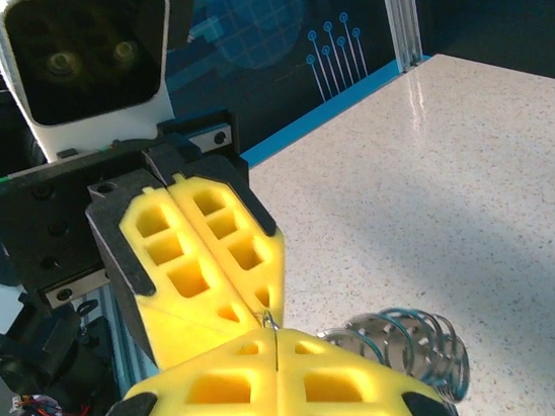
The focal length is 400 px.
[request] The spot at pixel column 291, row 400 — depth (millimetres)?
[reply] 61 millimetres
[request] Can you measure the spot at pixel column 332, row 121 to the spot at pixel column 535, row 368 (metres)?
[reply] 0.515 metres
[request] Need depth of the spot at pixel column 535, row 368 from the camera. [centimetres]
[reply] 33.9 centimetres
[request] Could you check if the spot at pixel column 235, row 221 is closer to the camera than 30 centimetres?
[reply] yep
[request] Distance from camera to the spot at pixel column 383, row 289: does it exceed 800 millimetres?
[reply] nope
